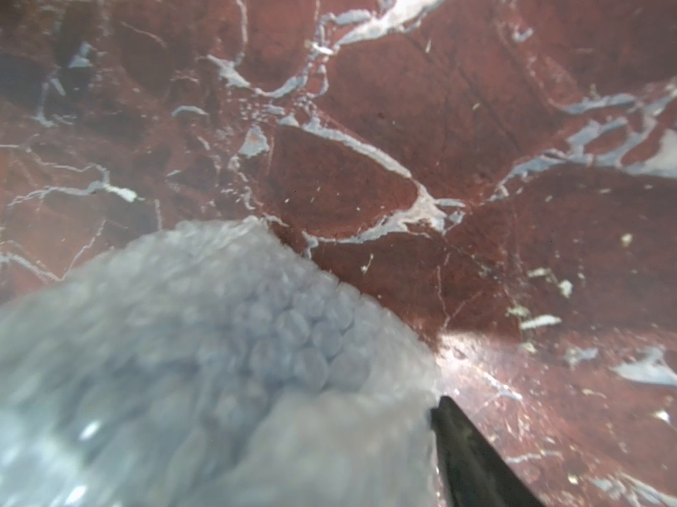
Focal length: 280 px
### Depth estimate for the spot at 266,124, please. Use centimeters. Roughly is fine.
Approx. 11cm

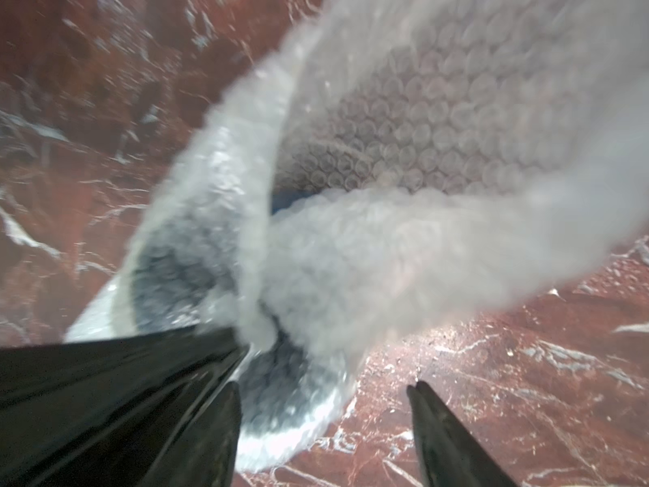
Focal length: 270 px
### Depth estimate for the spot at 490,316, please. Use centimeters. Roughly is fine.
Approx. 16cm

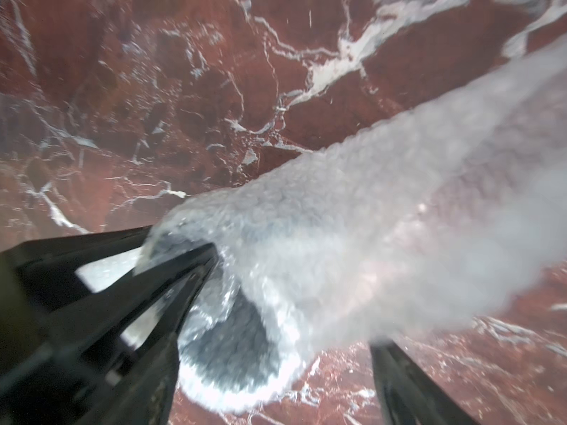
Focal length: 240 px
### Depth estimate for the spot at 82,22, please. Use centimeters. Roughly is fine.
Approx. 21cm

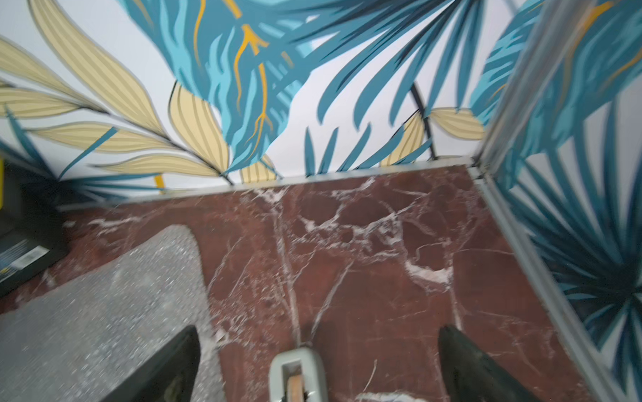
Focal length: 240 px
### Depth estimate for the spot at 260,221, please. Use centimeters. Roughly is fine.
Approx. 44cm

